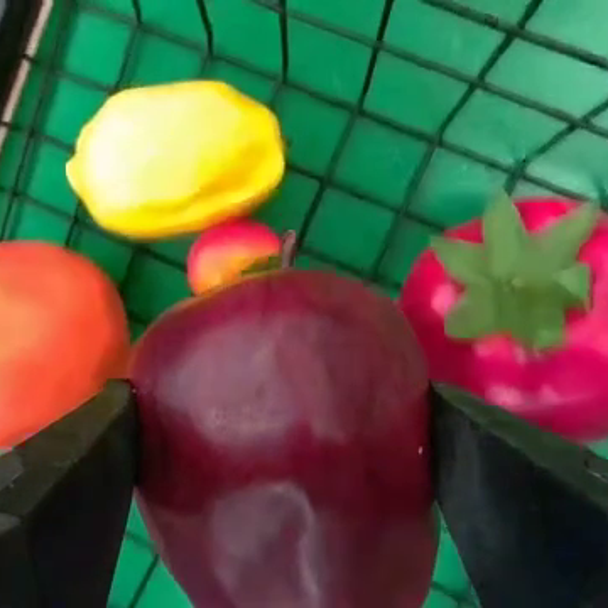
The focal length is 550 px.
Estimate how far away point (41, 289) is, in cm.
16.5
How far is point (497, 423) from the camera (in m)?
0.084
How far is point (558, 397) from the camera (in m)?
0.126
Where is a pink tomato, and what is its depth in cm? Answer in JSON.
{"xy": [549, 313], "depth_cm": 12.6}
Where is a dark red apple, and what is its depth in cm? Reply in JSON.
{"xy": [282, 429], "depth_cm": 8.8}
